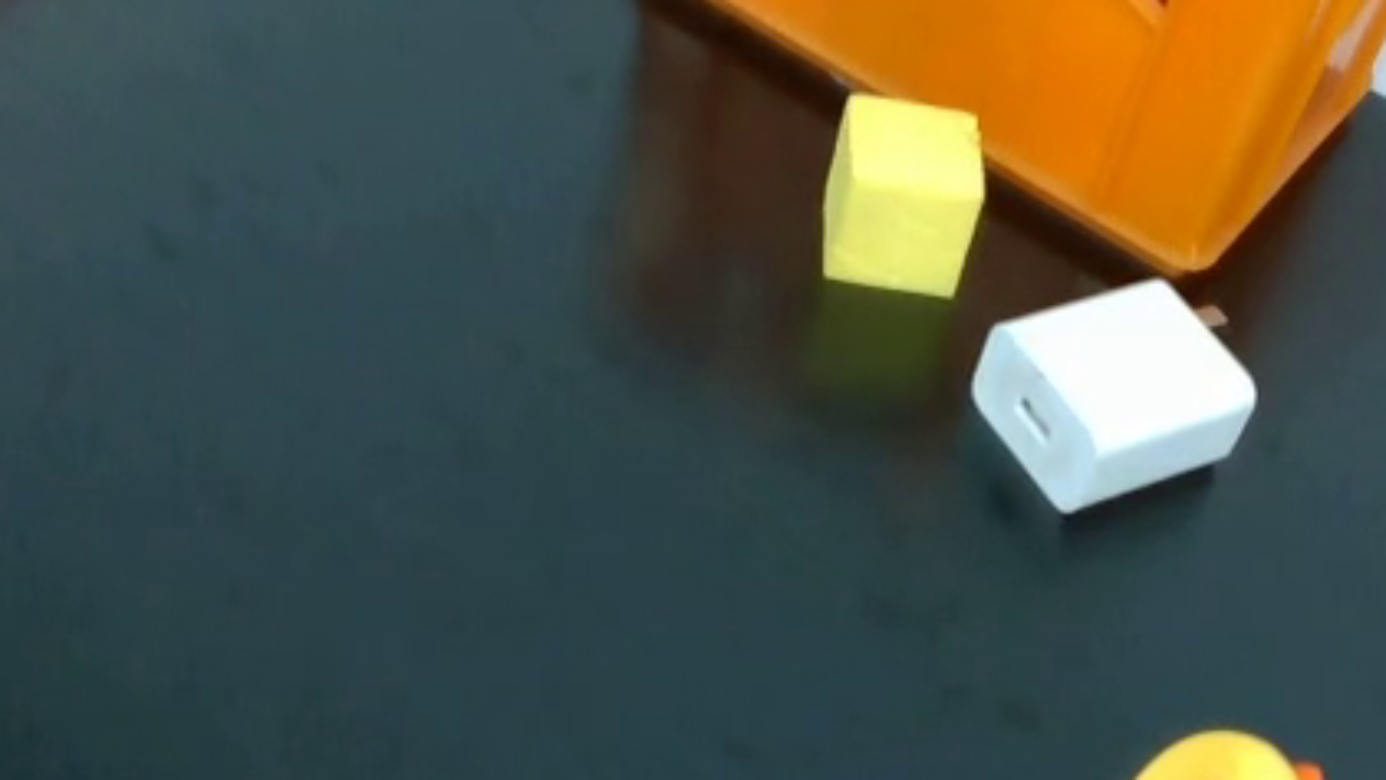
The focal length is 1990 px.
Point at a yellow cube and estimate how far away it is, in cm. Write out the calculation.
Location: (906, 166)
Opposite edges: (888, 286), (921, 105)
Size in pixels = sqrt((921 - 888)^2 + (286 - 105)^2) = 184 px
Physical size ≈ 4.6 cm
Depth = focal length * physical size / size in pixels = 1990 * 4.6 / 184 = 49.8 cm
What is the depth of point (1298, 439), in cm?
51.2
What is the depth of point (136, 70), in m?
0.505
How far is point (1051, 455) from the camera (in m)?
0.475
